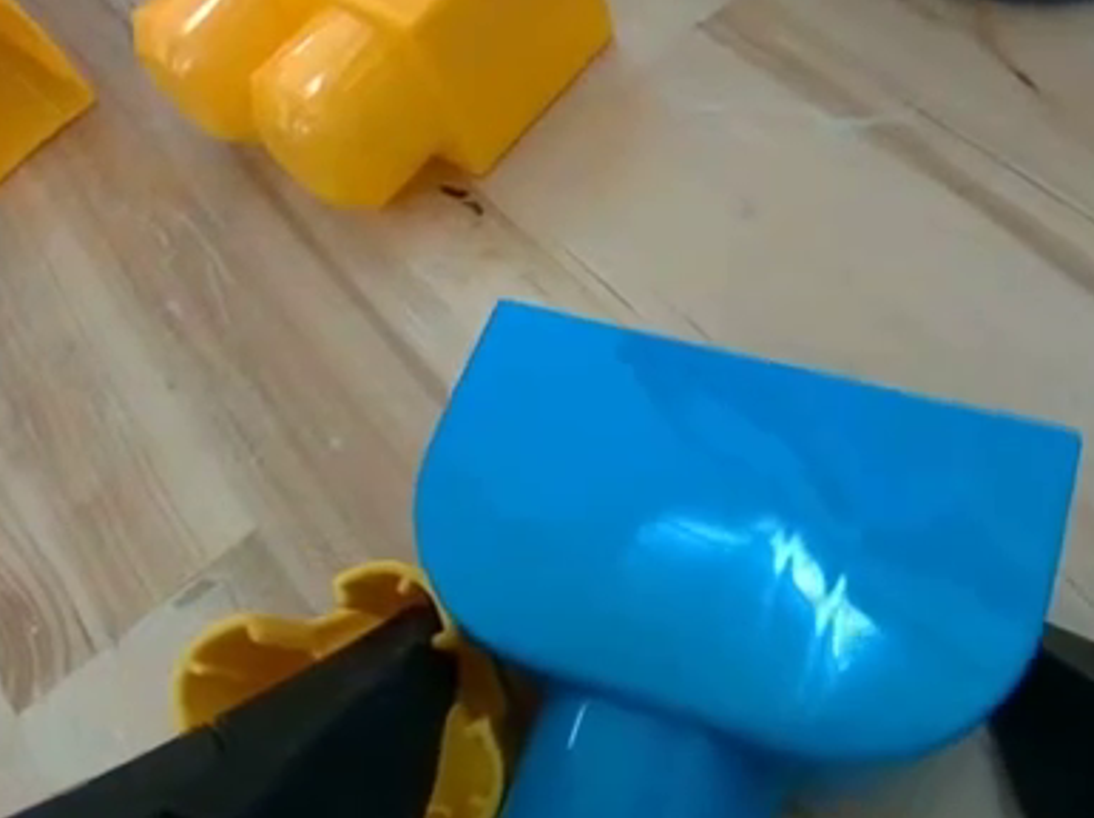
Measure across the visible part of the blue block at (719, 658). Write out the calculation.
Physical span ≈ 5.0 cm
Endpoints: (432, 593), (983, 718)
Span in pixels = √((983 − 432)² + (718 − 593)²) = 565 px
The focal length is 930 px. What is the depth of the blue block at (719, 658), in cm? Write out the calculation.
Distance = focal length × physical span / span in pixels = 930 × 5.0 / 565 = 8.2 cm
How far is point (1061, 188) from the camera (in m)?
0.136
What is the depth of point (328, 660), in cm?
8.9
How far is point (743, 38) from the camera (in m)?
0.159
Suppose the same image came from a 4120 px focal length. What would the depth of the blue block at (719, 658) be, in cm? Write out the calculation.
Distance = focal length × physical span / span in pixels = 4120 × 5.0 / 565 = 36.5 cm
